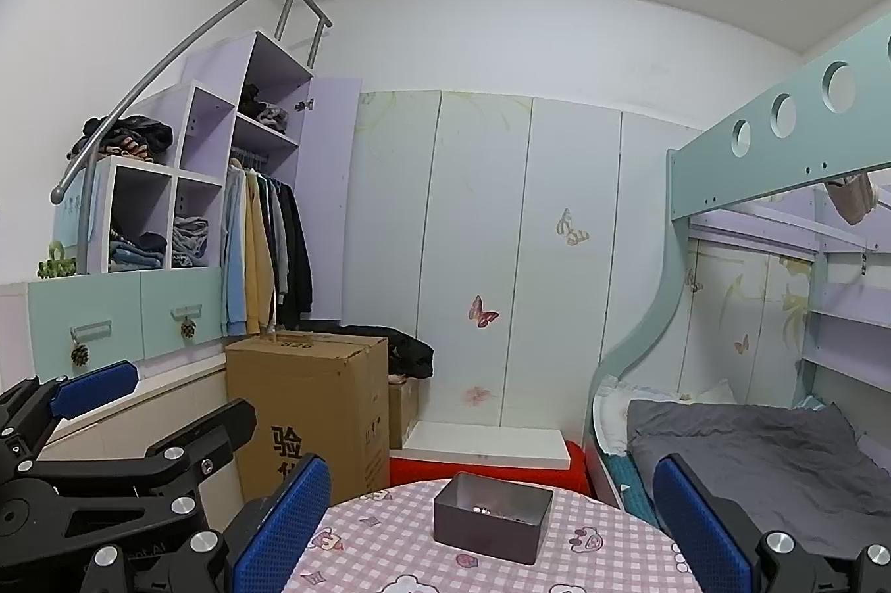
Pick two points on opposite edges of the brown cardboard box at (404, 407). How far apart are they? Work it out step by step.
True span ≈ 22.8 cm
Edge pixels: (404, 382), (404, 442)
Span in the image = 442 − 382 = 60 px
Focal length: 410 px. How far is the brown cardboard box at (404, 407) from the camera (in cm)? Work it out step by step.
Distance = focal length × true span ÷ span in the image = 410 × 22.8 ÷ 60 = 155.8 cm
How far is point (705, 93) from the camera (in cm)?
148.3
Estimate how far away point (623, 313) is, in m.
1.66
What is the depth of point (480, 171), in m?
1.59
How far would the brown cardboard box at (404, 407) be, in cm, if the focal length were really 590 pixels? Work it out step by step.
Distance = focal length × true span ÷ span in the image = 590 × 22.8 ÷ 60 = 224.2 cm
